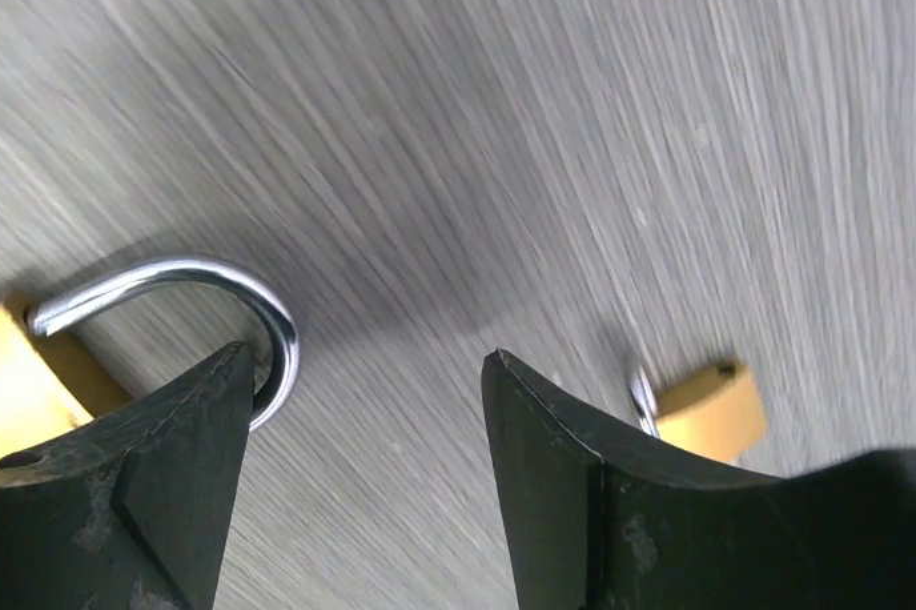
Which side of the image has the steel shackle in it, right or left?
left

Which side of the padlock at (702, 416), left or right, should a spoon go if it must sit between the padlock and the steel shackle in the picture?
left

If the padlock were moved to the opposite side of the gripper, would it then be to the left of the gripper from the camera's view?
yes

